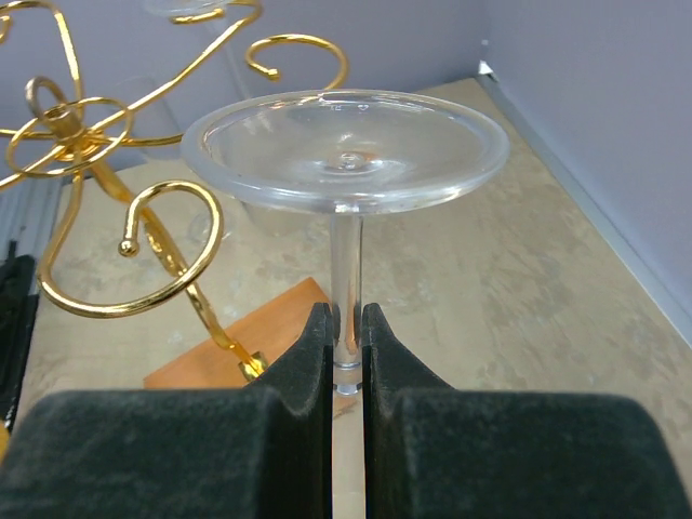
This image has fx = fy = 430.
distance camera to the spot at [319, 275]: 52.1 centimetres
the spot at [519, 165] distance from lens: 58.9 centimetres
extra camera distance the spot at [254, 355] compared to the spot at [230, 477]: 41.1 centimetres
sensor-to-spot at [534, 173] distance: 57.8 centimetres
